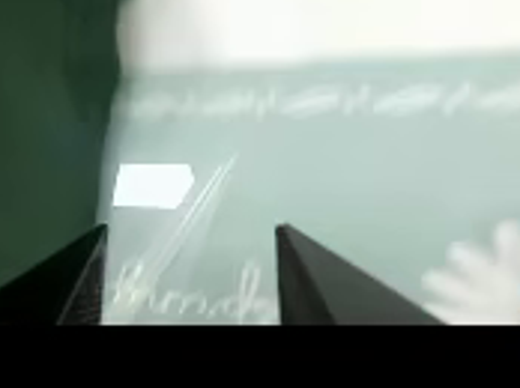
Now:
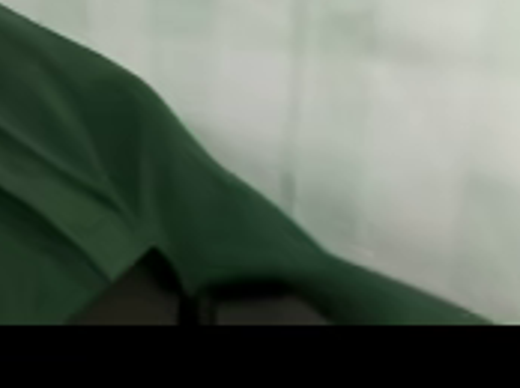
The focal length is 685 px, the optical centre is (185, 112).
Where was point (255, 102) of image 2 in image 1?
out of view
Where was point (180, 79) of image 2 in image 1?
out of view
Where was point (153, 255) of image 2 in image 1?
on the gripper
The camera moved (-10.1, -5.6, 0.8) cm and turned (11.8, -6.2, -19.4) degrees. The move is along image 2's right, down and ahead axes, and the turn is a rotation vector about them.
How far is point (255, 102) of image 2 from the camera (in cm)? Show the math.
In image 1: out of view, so can't triangulate
Depth by eye ~ 31.7 cm
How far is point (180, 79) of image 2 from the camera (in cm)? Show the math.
In image 1: out of view, so can't triangulate
Depth by eye ~ 33.9 cm
